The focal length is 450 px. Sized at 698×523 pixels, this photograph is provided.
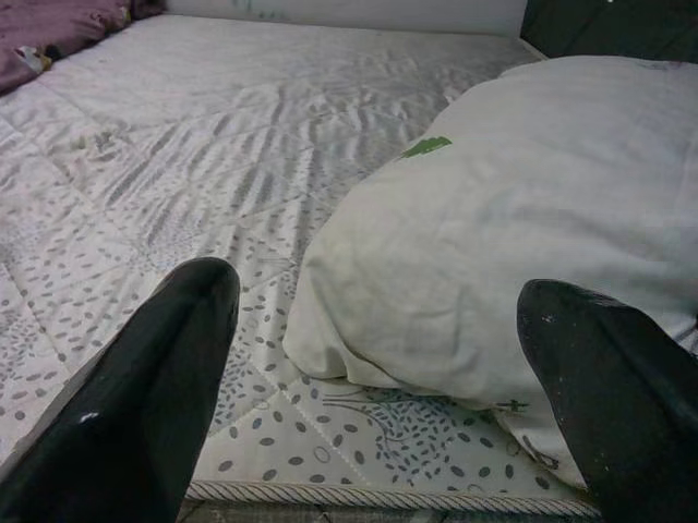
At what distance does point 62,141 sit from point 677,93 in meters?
0.729

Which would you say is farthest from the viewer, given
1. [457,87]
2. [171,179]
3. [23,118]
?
[457,87]

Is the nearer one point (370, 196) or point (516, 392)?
point (516, 392)

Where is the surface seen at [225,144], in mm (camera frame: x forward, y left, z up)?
(644, 185, 169)

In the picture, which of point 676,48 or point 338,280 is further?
point 676,48

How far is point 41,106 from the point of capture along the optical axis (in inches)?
28.15

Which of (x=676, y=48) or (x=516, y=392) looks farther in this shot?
(x=676, y=48)

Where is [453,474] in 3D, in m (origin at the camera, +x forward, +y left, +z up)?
(0.282, -0.064, -0.136)

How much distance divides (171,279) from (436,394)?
0.248 meters

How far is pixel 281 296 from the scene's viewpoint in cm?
40.0

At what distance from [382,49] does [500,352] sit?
1.077m

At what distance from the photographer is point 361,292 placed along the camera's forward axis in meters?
0.296

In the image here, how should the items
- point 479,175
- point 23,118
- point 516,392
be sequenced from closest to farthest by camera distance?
point 516,392
point 479,175
point 23,118

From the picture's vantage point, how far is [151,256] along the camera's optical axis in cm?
43.2

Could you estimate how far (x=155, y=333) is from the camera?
6.8 cm

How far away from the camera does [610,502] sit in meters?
0.071

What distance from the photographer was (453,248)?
10.52 inches

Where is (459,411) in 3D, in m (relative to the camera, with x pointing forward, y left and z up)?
(0.318, -0.077, -0.108)

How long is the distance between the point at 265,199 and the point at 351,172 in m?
0.133

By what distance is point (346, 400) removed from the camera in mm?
319

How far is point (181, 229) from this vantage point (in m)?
0.470

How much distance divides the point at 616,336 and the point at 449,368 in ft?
0.668

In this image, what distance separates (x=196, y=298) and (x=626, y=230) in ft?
0.785
